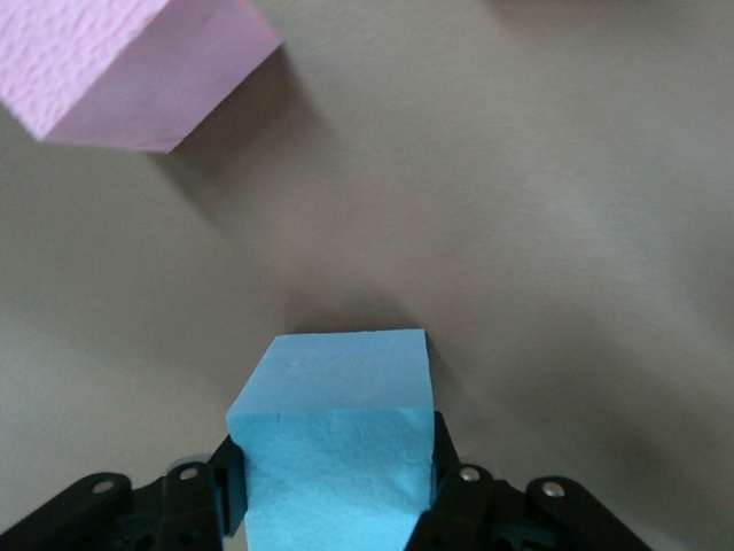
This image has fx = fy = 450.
What's the front-to-back distance from the light blue block at pixel column 336, row 442 to the spot at pixel column 57, row 468, relative to the camera?
3.5in
Which sits further from the lens, the spot at pixel column 96, row 31 or the spot at pixel column 676, row 140?
The spot at pixel column 676, row 140
How far off is the spot at pixel column 585, row 425 from whoever took this picture?
7.2in
What's the depth to the spot at pixel column 694, row 378?
6.9in
What's the spatial distance between the light blue block at pixel column 336, row 442 and the spot at pixel column 694, row 378?
5.9in
how far is it the spot at pixel column 676, row 140 to the spot at pixel column 458, row 20
3.5in
Say whether the spot at pixel column 231, row 217 is located less than 5in from the camera that shot this.
No
